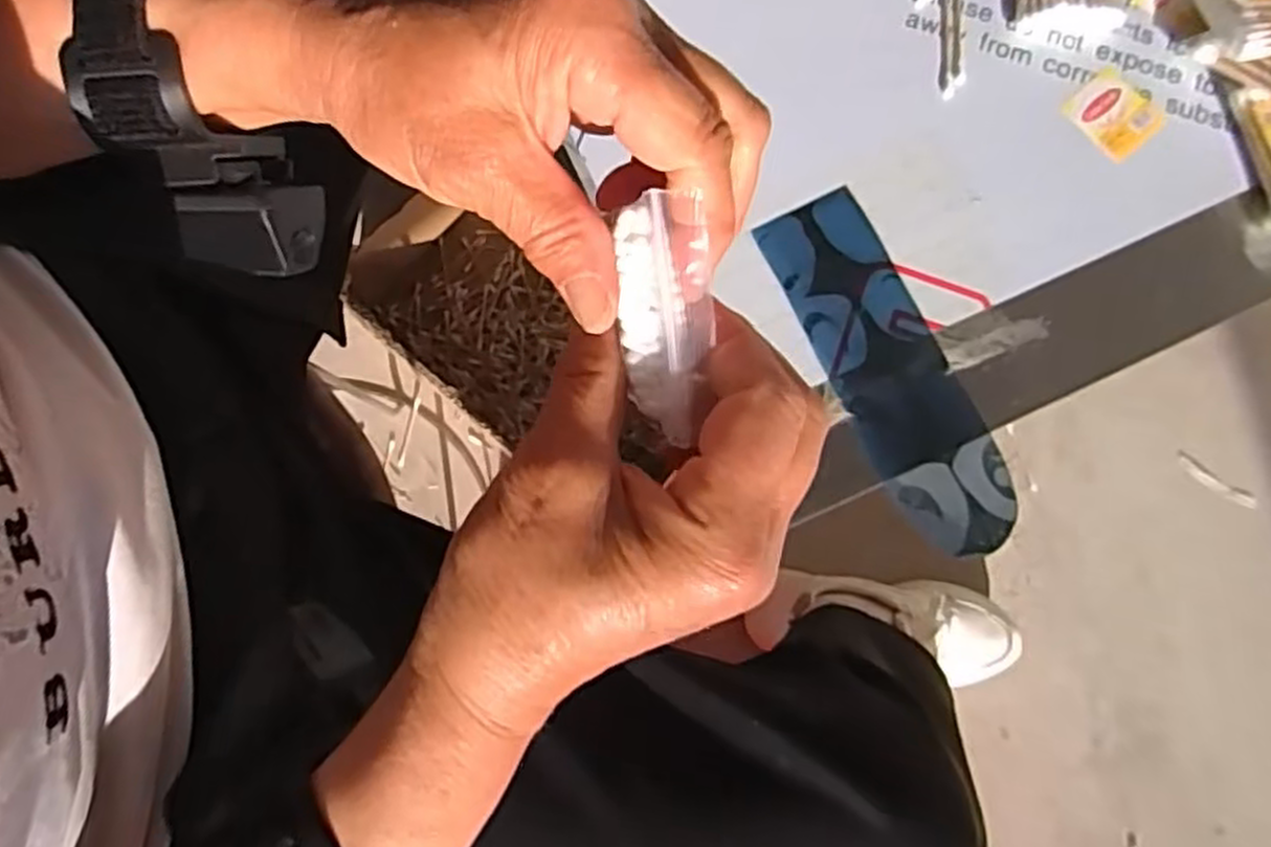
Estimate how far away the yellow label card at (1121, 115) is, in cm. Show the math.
Edge pixels: (1086, 82), (1147, 142)
Actual size: about 4.8 cm
Apparent size = sqrt((1147 - 1086)^2 + (142 - 82)^2) = 86 px
Focal length: about 840 px
Distance = focal length * actual size / apparent size = 840 * 4.8 / 86 = 46.9 cm
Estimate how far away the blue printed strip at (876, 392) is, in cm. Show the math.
Edge pixels: (801, 205), (990, 553)
Actual size: about 20.5 cm
Apparent size = sqrt((990 - 801)^2 + (553 - 205)^2) = 396 px
Distance = focal length * actual size / apparent size = 840 * 20.5 / 396 = 43.5 cm
